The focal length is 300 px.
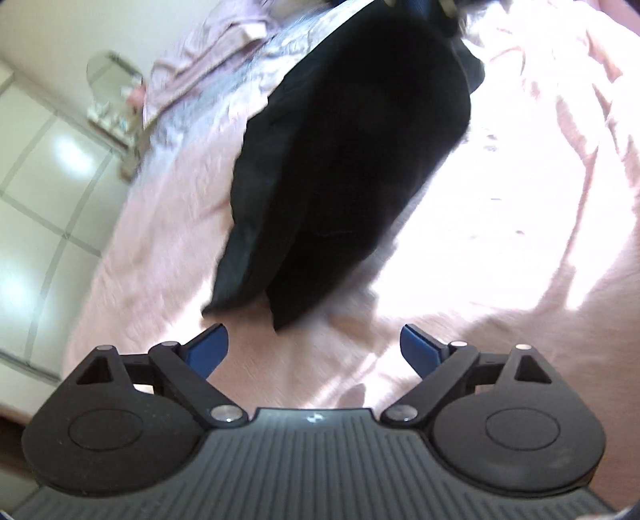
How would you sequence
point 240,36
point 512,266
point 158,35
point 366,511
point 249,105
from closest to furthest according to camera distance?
point 366,511 < point 512,266 < point 249,105 < point 240,36 < point 158,35

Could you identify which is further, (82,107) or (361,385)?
(82,107)

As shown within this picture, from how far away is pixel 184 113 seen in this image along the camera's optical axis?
999mm

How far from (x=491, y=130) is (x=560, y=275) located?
128mm

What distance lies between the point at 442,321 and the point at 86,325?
3.163ft

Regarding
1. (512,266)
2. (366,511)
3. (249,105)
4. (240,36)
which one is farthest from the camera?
(240,36)

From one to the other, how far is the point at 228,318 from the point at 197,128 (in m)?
0.72

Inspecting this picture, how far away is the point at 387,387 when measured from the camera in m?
0.17

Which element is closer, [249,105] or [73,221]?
[249,105]

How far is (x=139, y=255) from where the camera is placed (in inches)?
23.73

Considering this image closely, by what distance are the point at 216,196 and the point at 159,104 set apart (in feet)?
3.31

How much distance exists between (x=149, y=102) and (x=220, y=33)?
493mm

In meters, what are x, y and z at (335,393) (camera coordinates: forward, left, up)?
(0.187, -0.014, -0.086)

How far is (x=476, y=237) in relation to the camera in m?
0.17

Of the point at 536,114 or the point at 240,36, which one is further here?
the point at 240,36

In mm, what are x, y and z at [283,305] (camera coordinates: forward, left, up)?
(242, 26, -33)

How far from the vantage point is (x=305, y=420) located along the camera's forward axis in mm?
62

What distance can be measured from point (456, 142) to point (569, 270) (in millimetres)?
128

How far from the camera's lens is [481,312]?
0.15 metres

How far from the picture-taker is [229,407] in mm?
66

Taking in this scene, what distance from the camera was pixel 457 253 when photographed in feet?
0.57

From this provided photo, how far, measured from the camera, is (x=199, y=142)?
2.250 ft

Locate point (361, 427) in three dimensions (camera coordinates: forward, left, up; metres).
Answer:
(0.060, -0.011, -0.037)
